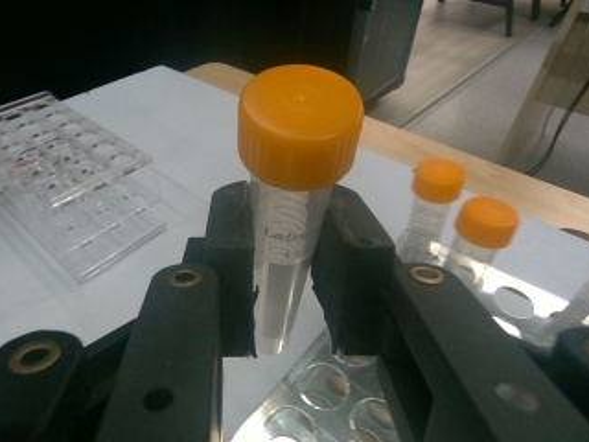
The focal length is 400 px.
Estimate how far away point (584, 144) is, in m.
1.707
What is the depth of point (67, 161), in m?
0.288
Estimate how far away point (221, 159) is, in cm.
41.1
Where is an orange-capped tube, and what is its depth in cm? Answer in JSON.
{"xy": [300, 113], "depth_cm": 5.6}
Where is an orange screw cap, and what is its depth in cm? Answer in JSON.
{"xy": [438, 175], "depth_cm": 17.5}
